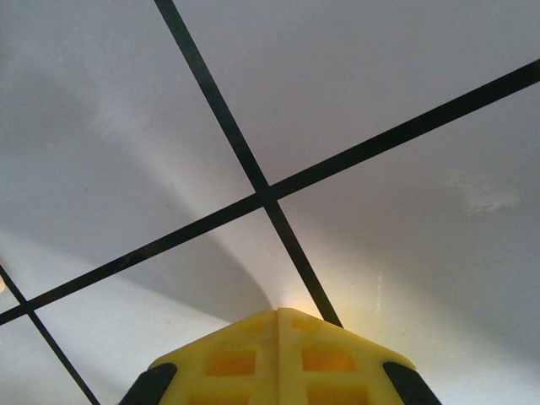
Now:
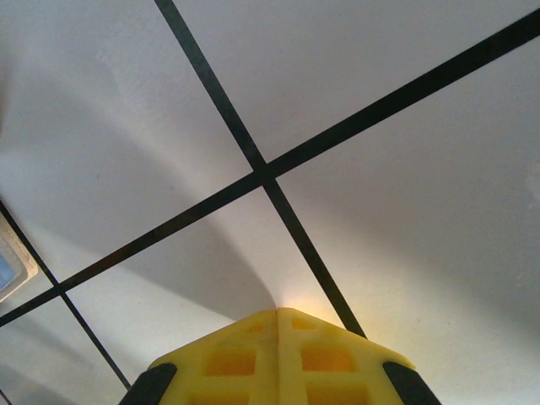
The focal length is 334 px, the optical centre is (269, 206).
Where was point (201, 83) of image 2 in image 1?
[210, 107]
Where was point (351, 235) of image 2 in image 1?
[344, 253]
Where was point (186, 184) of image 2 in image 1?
[185, 201]
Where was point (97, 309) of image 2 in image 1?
[71, 326]
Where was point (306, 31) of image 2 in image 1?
[316, 71]
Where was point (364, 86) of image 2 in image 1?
[365, 123]
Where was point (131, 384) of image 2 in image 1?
[103, 404]
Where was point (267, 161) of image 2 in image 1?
[270, 184]
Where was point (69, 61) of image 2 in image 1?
[66, 73]
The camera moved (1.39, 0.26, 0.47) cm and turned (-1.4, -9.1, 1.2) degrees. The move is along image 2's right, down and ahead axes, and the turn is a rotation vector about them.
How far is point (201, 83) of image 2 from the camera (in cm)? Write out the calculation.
Same point in image 1: (210, 107)
Lens distortion: small
Without the rotation = (210, 107) rotated by (1.4, 9.1, -1.2) degrees = (261, 100)
Disparity in x = 261 - 201 = 60 px
Pixels from centre = 261 - 269 = -8 px
Depth = (focal length · move right - pixels from centre · move ahead) / disparity = (334 · 1.39 - (-8) · 0.47) / 60 = (464.26 - (-3.76)) / 60 = 468.02 / 60 = 7.8 cm
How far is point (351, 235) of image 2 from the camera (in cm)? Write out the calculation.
Same point in image 1: (344, 253)
Lens distortion: small
Without the rotation = (344, 253) rotated by (1.4, 9.1, -1.2) degrees = (403, 245)
Disparity in x = 403 - 351 = 52 px
Pixels from centre = 403 - 269 = 134 px
Depth = (focal length · move right - pixels from centre · move ahead) / disparity = (334 · 1.39 - 134 · 0.47) / 52 = (464.26 - 62.98) / 52 = 401.28 / 52 = 7.7 cm
